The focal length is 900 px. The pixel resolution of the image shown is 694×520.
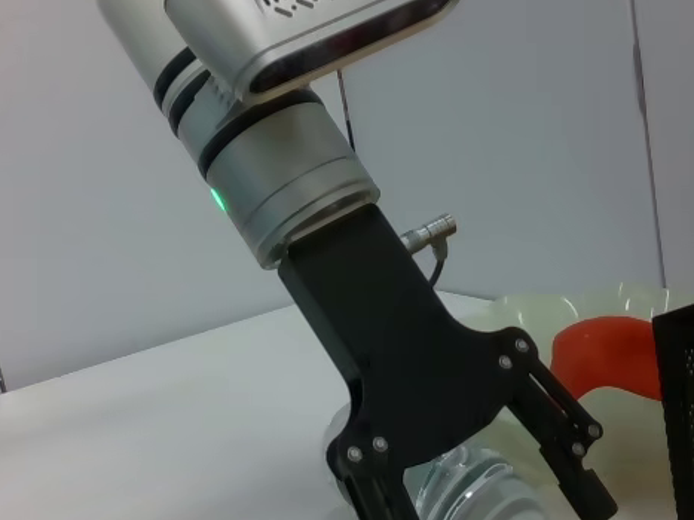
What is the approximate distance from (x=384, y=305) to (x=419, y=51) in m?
0.570

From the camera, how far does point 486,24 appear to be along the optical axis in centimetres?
75.8

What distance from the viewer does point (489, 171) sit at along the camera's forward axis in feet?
2.635

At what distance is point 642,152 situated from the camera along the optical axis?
650 mm

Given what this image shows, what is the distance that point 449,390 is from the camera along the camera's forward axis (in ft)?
1.036

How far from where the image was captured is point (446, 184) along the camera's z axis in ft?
2.835

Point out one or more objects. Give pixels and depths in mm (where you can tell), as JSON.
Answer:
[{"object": "pale-green fruit plate", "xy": [586, 308]}, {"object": "orange", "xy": [607, 357], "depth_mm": 466}]

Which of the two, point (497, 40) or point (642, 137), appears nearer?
point (642, 137)

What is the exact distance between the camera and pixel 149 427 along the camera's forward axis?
0.671 meters

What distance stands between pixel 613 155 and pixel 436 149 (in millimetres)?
222

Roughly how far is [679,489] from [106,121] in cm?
67.0

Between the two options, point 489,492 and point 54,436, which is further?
point 54,436

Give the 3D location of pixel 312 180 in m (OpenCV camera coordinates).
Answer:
(-0.012, -0.029, 0.325)

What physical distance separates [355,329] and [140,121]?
0.630 meters

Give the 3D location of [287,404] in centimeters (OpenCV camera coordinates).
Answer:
(-4.4, 10.7, 66.5)

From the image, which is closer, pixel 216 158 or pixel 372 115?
pixel 216 158

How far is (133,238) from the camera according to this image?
0.900 metres

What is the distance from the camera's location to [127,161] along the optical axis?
2.917ft
